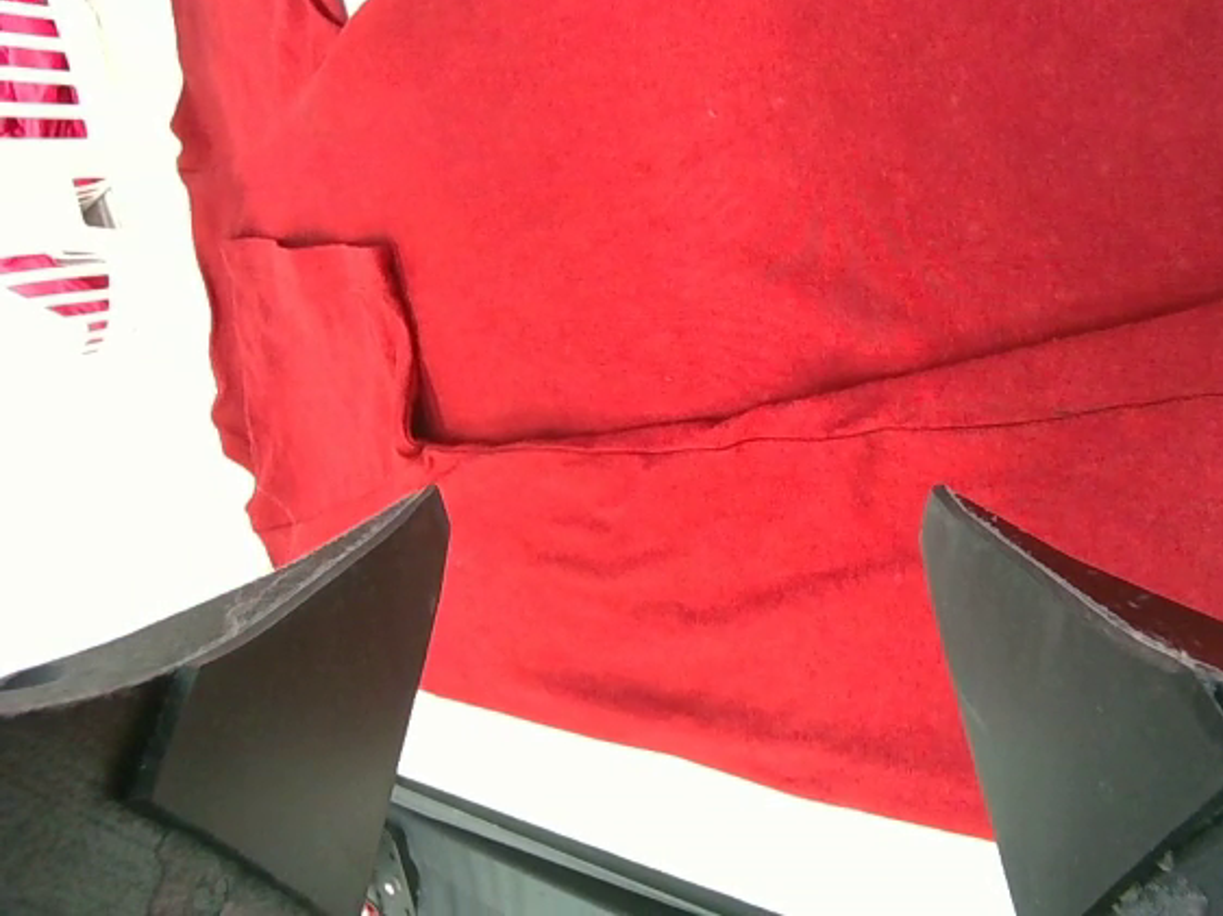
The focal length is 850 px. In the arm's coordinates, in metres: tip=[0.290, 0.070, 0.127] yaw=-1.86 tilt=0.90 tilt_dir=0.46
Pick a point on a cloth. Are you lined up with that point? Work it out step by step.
Cloth: at (703, 218)
Spot straight below the gripper: (947, 396)
Error right in the picture ~ -0.087 m
Error up in the picture ~ 0.044 m
Picture right, in the arm's axes = (cos(yaw), sin(yaw)) = (cos(-1.86), sin(-1.86)) = (-0.285, -0.958)
Picture up, in the arm's axes = (-sin(yaw), cos(yaw)) = (0.958, -0.285)
Move = error right * picture right + error up * picture up = -0.087 * (-0.285, -0.958) + 0.044 * (0.958, -0.285) = (0.067, 0.071) m
Goal = tip + move = (0.290, 0.070) + (0.067, 0.071) = (0.357, 0.141) m
Length of the move = sqrt(0.067**2 + 0.071**2) = 0.098 m
Lined up (within 0.02 m)? 0.098 >= 0.02, so no
